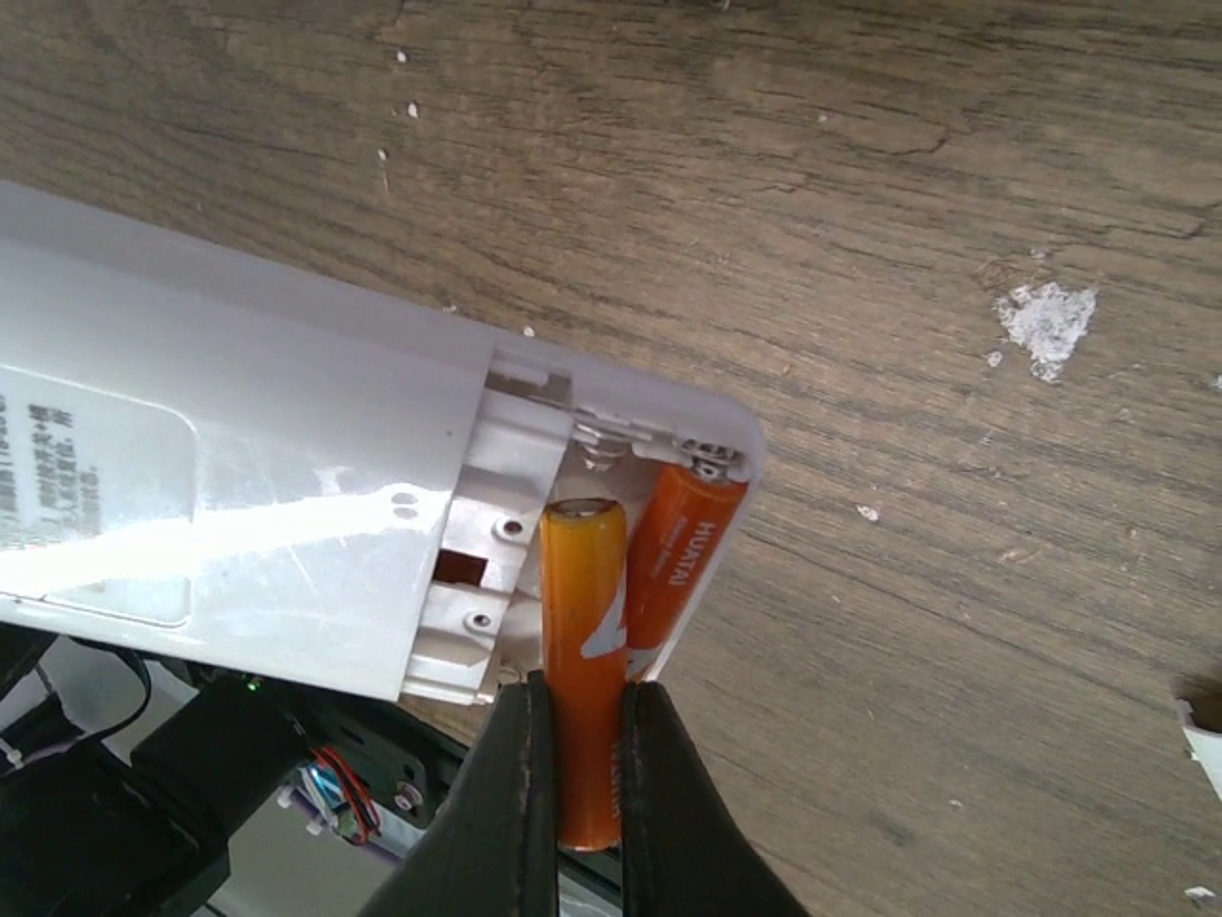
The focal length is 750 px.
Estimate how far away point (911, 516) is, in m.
0.177
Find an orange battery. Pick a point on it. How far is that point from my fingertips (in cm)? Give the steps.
Where the fingertips would meet: at (619, 727), depth ~ 9.5 cm
Orange battery: at (583, 530), depth ~ 8.1 cm
Ahead = object depth - fingertip depth = 8.1 - 9.5 = -1.4 cm
Right of the fingertips ~ -0.4 cm
Down from the fingertips ~ -2.7 cm
Distance = sqrt(ahead**2 + right**2 + down**2) = sqrt((-1.4)**2 + (-0.4)**2 + (-2.7)**2) = 3.1 cm
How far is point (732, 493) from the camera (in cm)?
8.4
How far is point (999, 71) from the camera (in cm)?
12.7
